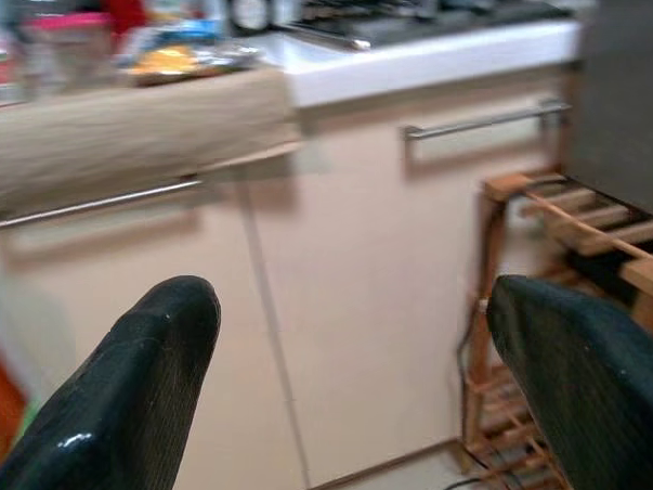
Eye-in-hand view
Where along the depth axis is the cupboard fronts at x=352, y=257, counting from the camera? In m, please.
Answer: 0.563 m
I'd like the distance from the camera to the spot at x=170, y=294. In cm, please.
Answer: 8.2 cm
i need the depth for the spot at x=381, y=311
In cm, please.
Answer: 62.2 cm
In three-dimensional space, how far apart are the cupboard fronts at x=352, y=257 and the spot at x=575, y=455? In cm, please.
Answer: 49.1 cm
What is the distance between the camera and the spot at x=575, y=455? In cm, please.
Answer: 7.3 cm
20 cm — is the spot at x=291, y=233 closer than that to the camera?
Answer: no
